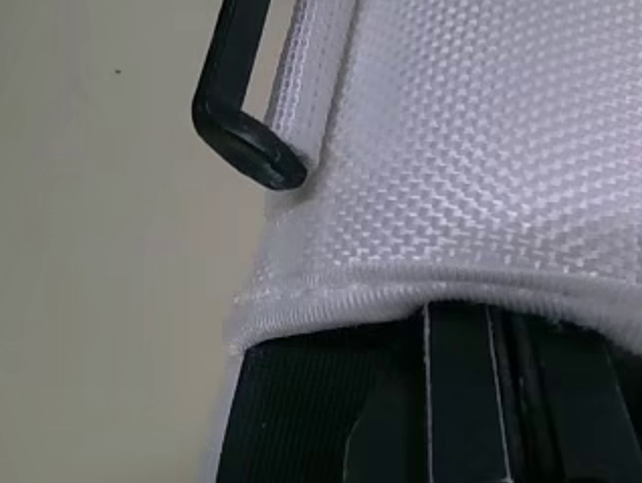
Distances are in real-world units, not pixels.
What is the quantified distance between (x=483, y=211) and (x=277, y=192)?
0.027 meters

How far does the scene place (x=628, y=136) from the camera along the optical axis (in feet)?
0.252

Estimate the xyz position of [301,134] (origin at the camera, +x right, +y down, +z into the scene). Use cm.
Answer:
(-0.2, -1.2, 9.0)

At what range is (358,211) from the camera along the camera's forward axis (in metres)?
0.082

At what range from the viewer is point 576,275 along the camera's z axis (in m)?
0.071

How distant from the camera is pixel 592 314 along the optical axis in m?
0.070

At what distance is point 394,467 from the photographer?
0.205 feet

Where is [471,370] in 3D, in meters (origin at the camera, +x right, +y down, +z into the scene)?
(0.013, 0.011, 0.067)

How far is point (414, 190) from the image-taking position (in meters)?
0.079

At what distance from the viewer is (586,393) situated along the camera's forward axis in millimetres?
63

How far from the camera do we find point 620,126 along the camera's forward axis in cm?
7.8

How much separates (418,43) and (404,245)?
0.083 feet

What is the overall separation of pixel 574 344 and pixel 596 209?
1.4 cm

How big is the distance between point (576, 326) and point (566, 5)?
0.038 m

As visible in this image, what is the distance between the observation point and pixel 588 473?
5.7 centimetres

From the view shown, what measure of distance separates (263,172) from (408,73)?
0.019 meters

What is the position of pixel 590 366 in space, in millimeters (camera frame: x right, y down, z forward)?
(23, 11, 65)
